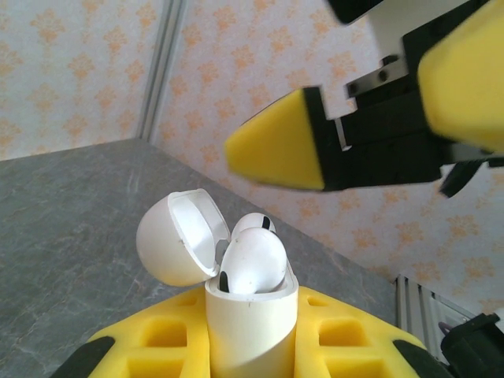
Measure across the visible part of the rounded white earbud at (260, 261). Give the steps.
Physical span: about 1.5 cm
Opposite edges: (222, 261), (287, 261)
Span in the image = 287 - 222 = 65 px
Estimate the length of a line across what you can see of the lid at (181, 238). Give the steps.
Physical span: about 1.9 cm
Opposite edges: (162, 199), (203, 280)
Span in the image = sqrt((203 - 162)^2 + (280 - 199)^2) = 91 px
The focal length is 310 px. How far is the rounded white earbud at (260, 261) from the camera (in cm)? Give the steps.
Distance = focal length * physical span / span in the image = 310 * 1.5 / 65 = 7.2 cm
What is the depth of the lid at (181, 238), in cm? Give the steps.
Distance = focal length * physical span / span in the image = 310 * 1.9 / 91 = 6.5 cm
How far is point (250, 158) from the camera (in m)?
0.15
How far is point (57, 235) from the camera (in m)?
0.43
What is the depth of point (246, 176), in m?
0.15
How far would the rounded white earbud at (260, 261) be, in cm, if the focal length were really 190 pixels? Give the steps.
Distance = focal length * physical span / span in the image = 190 * 1.5 / 65 = 4.4 cm
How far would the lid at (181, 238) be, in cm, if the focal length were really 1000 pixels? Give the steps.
Distance = focal length * physical span / span in the image = 1000 * 1.9 / 91 = 20.9 cm
